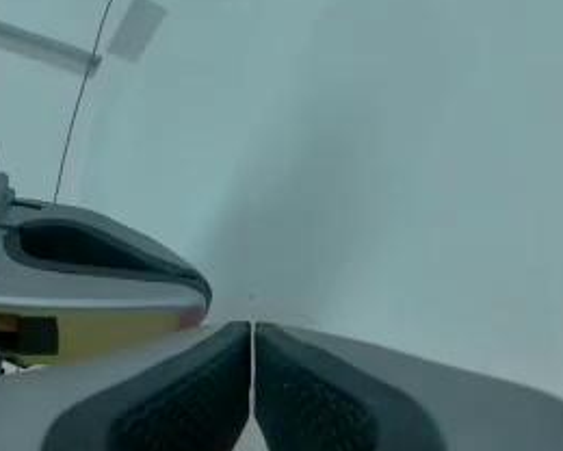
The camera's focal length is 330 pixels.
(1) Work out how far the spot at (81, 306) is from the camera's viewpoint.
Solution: 107 millimeters
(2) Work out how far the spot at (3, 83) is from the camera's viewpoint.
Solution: 640 millimeters
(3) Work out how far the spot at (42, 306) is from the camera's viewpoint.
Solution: 100 millimeters
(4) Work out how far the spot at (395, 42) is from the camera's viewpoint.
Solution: 392 millimeters
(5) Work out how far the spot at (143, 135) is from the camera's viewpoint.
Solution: 753 millimeters
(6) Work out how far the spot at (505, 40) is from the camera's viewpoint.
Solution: 306 millimeters
